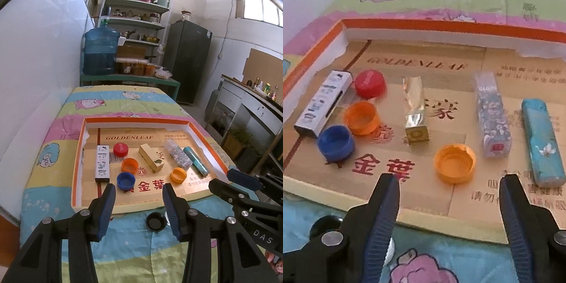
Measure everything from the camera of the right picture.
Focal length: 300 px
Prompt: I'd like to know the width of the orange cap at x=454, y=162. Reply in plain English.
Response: The width across the orange cap at x=454, y=162 works out to 3.1 centimetres.

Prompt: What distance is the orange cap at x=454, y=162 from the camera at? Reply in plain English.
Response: Along the camera's viewing axis, the orange cap at x=454, y=162 is 21.9 centimetres out.

